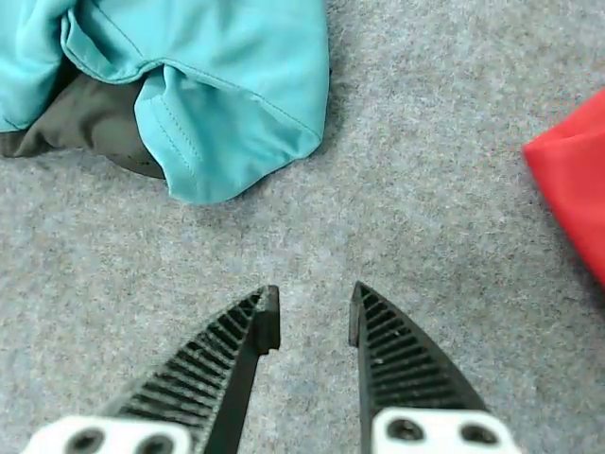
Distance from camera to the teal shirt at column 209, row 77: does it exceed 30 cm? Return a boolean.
False

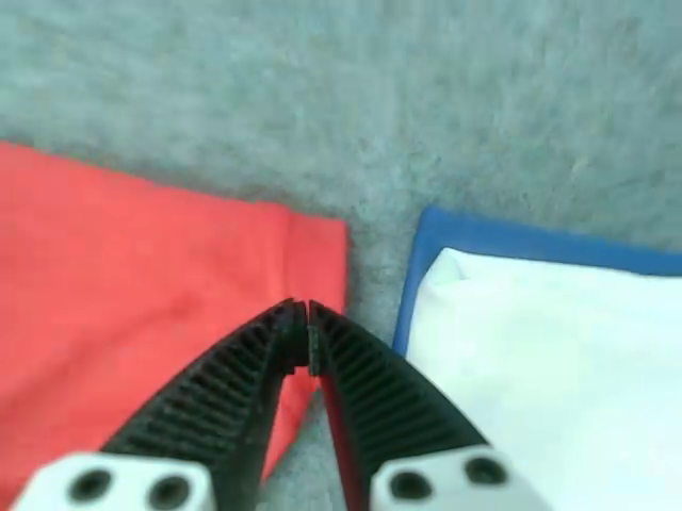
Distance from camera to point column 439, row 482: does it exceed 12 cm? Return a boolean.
False

